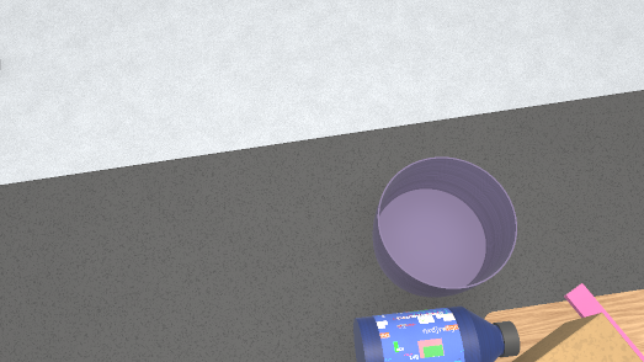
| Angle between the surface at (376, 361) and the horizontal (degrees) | 13° |
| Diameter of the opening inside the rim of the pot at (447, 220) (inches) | 4.6 inches |
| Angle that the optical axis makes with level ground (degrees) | 67° |
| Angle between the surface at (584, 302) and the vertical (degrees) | 90° |
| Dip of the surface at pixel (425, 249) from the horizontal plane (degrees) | 0° |
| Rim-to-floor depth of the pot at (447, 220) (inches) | 2.5 inches |
